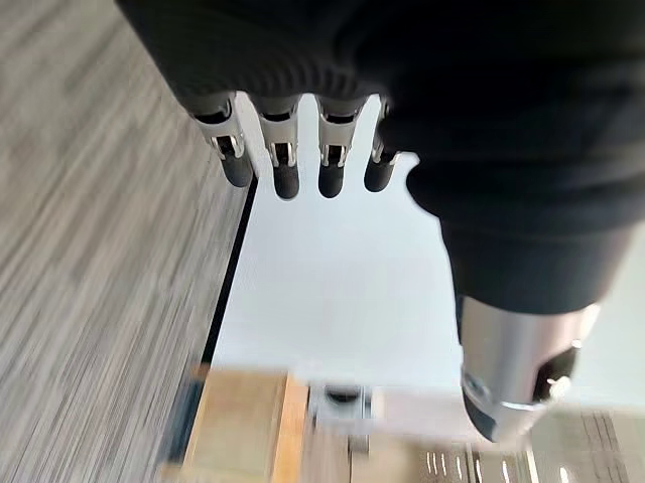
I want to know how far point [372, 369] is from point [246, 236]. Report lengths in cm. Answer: 76.8 cm
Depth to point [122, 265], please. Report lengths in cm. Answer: 83.8 cm
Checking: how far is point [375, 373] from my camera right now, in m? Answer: 1.099 m
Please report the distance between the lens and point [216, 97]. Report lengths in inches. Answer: 3.4 in
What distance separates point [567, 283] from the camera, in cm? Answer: 6.8 cm
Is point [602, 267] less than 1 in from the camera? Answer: No
